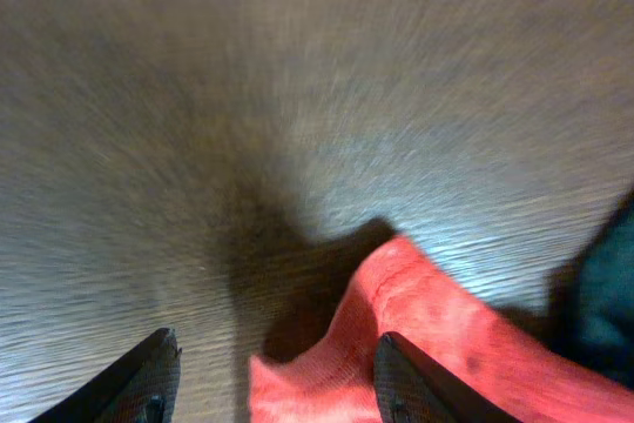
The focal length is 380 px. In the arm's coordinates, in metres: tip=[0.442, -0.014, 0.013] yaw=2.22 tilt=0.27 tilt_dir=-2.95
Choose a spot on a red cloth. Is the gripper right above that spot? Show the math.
Red cloth: at (403, 299)
Where the gripper would land: (266, 309)
Error right in the picture ≈ 0.042 m
Error up in the picture ≈ 0.004 m
Picture right, in the arm's axes = (cos(yaw), sin(yaw)) = (cos(2.22), sin(2.22)) = (-0.605, 0.797)
Picture up, in the arm's axes = (-sin(yaw), cos(yaw)) = (-0.797, -0.605)
Move = error right × picture right + error up × picture up = 0.042 × (-0.605, 0.797) + 0.004 × (-0.797, -0.605) = (-0.029, 0.031) m
New position = tip + move = (0.442, -0.014) + (-0.029, 0.031) = (0.413, 0.017) m
Length of the move = √((-0.029)² + 0.031²) = 0.042 m
Lined up (within 0.02 m)? 0.042 ≥ 0.02, so no
